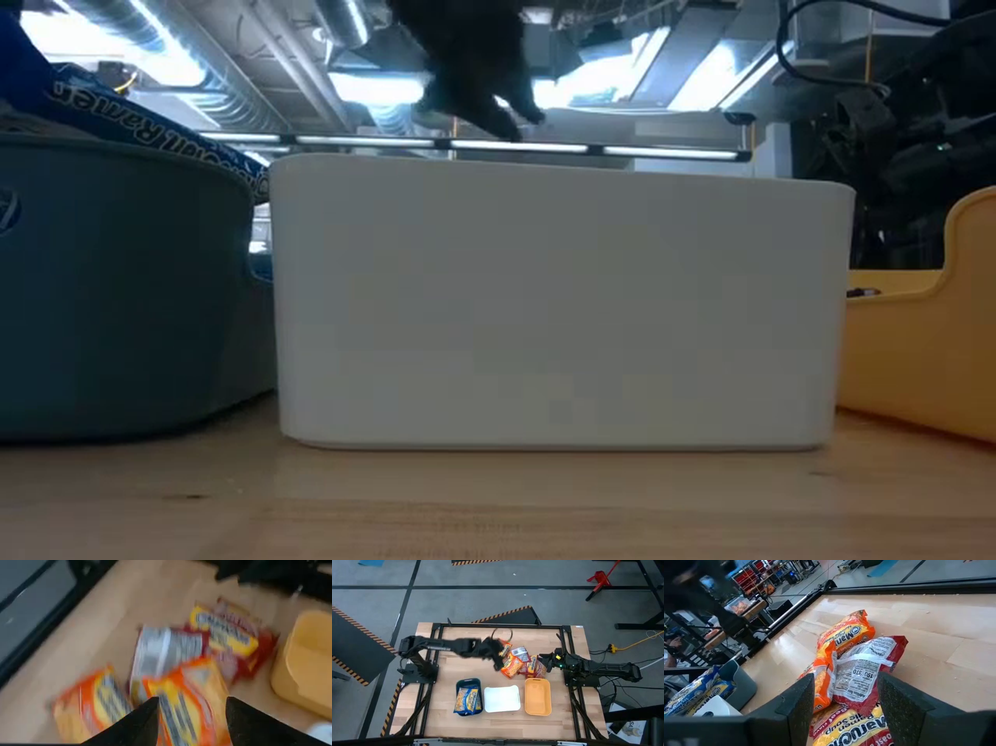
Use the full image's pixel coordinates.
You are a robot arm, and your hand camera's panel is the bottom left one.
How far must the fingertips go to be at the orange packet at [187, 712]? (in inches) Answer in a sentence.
The distance separating the orange packet at [187, 712] from the fingertips is 6.6 inches.

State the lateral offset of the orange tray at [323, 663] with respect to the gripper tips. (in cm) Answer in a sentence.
Taken left-right from the claw, the orange tray at [323, 663] is located 26.4 centimeters right.

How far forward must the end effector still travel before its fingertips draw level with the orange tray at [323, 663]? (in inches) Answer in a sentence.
The forward offset of the orange tray at [323, 663] from the gripper's fingertips along the gripper's pointing direction is 9.6 inches.

